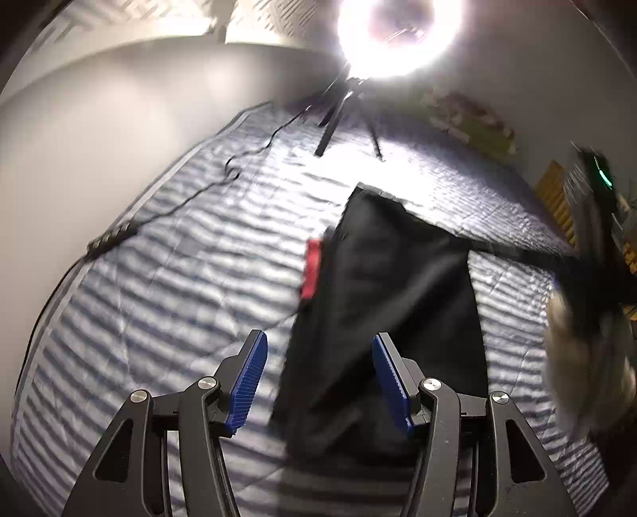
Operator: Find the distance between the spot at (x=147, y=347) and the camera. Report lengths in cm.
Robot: 16 centimeters.
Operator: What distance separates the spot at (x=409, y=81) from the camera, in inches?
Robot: 34 inches.
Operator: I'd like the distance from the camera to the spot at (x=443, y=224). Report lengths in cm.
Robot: 40 centimeters.
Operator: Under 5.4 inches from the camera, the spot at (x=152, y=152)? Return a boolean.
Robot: False
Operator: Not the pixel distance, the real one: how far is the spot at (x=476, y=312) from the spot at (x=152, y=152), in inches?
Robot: 20 inches.
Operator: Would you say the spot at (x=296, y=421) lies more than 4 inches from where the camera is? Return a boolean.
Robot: True
